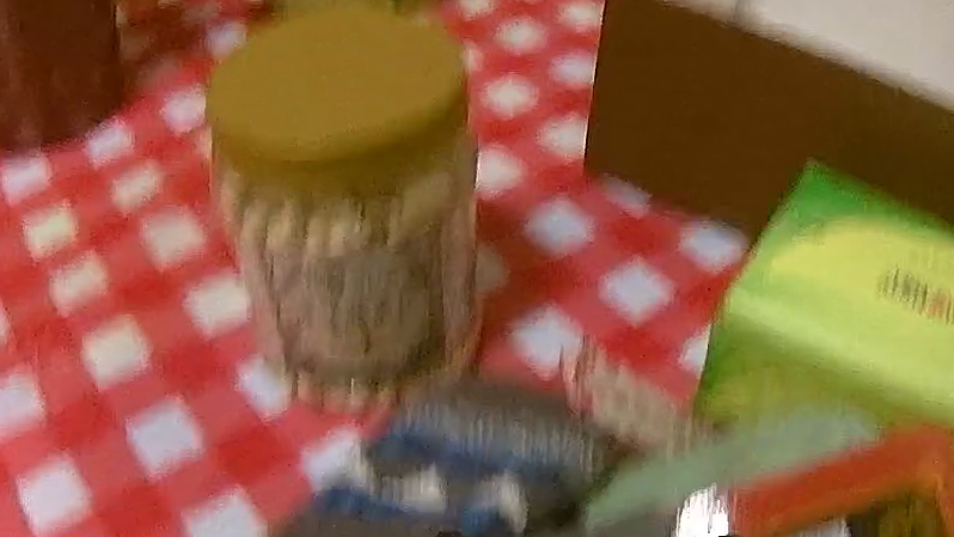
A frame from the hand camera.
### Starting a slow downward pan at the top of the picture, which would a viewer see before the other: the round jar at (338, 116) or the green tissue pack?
the round jar

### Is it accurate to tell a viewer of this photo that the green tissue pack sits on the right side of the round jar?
yes

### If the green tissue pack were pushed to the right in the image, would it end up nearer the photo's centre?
no

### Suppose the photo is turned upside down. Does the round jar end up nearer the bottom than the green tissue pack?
yes

